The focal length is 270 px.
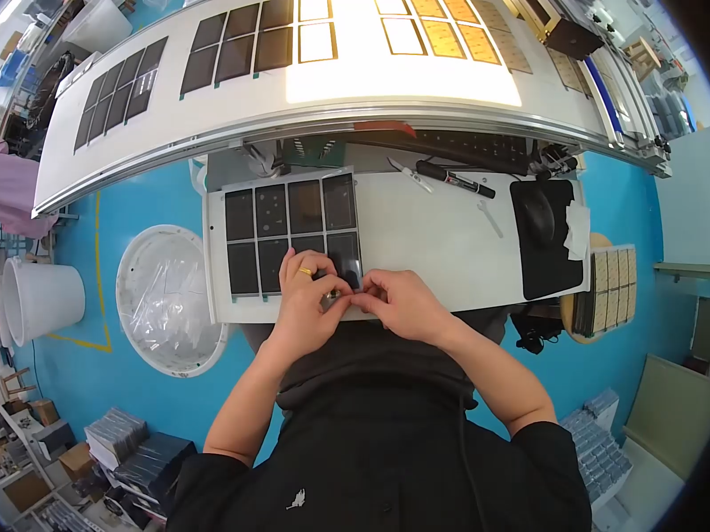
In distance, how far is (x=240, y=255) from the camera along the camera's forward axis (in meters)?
0.424

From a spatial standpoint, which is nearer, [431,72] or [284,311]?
[431,72]

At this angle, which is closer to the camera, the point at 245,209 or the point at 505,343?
the point at 245,209

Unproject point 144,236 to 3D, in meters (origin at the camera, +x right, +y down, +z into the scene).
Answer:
(-0.597, -0.083, 0.607)

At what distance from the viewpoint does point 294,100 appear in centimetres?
26.4

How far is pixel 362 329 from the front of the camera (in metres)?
0.533

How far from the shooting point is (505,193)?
42.8 cm

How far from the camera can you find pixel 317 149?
1.360 feet

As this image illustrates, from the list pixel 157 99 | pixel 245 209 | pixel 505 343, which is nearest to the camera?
pixel 157 99

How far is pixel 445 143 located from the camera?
40.6 cm

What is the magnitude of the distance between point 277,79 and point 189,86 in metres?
0.133

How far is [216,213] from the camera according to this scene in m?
0.422

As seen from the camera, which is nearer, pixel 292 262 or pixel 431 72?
pixel 431 72

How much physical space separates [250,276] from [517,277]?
0.467m

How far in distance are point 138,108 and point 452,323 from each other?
0.559 m

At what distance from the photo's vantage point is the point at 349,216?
1.341 feet

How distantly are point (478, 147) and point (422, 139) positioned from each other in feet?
0.335

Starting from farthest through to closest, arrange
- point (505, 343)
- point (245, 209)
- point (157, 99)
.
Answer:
1. point (505, 343)
2. point (245, 209)
3. point (157, 99)

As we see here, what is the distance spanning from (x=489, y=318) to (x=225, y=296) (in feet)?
1.603

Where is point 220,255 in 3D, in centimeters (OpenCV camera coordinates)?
(-22.7, -1.8, 42.3)

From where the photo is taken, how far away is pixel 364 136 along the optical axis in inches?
16.28

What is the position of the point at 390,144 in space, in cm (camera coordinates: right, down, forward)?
(6.1, -20.0, 41.8)

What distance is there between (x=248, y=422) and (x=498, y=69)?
2.088 ft
